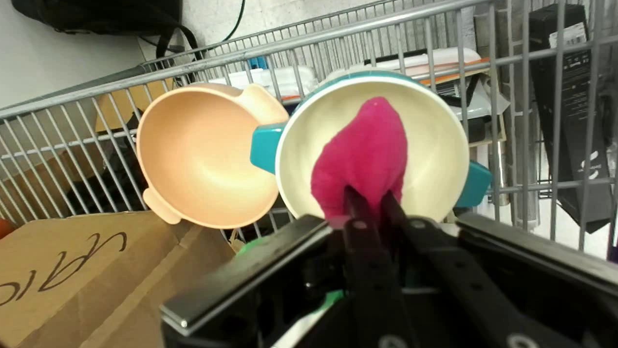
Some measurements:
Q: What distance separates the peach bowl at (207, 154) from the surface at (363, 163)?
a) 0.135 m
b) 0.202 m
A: b
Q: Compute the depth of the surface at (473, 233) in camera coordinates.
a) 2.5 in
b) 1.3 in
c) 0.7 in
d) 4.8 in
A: d
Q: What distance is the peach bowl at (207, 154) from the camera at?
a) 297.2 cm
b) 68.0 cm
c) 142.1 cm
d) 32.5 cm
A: d
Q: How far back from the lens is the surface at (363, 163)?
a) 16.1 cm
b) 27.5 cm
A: a
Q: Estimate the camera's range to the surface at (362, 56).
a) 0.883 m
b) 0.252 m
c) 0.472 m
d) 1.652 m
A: a
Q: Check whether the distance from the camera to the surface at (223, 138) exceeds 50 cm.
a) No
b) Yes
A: a
